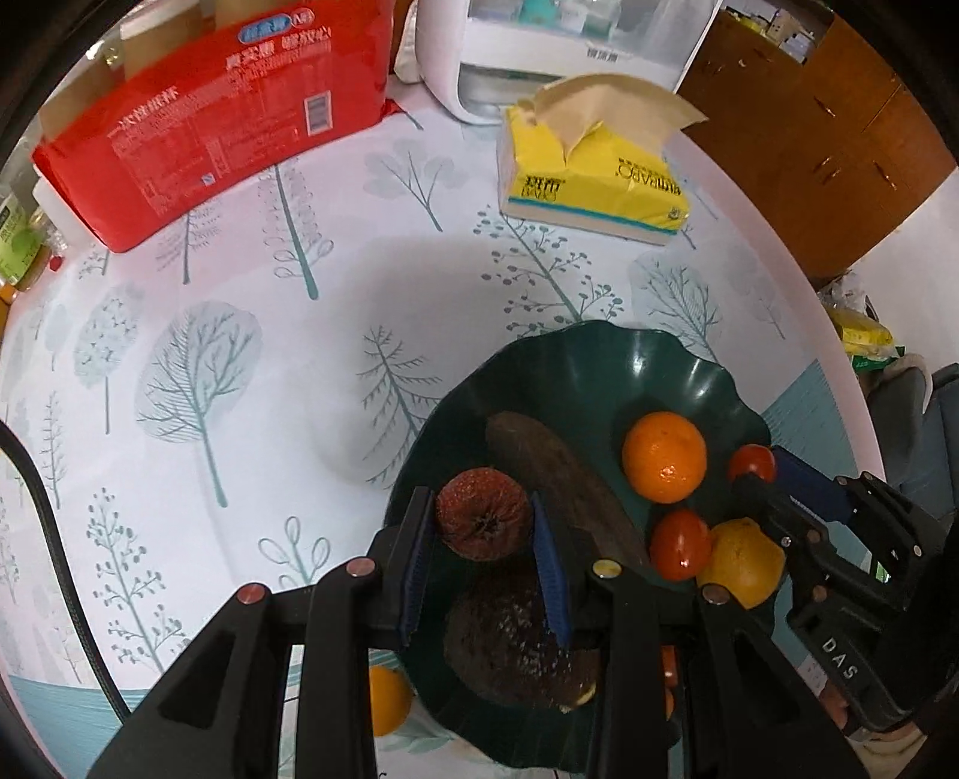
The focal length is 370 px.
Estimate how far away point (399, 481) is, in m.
0.14
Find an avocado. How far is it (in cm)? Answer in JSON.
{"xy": [516, 654], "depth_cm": 10.2}
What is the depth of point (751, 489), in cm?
12.3
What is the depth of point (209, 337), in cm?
17.4
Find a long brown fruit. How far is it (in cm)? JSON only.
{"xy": [564, 486], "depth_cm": 14.3}
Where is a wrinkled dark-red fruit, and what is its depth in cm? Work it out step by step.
Pixel: (483, 522)
Edges: (479, 467), (489, 561)
Size in the image = √((489 - 479)² + (561 - 467)²) = 95 px
True size ≈ 3.0 cm
Depth = focal length × true size / size in the image = 370 × 3.0 / 95 = 11.7 cm
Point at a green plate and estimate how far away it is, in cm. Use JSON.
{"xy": [672, 366], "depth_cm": 18.8}
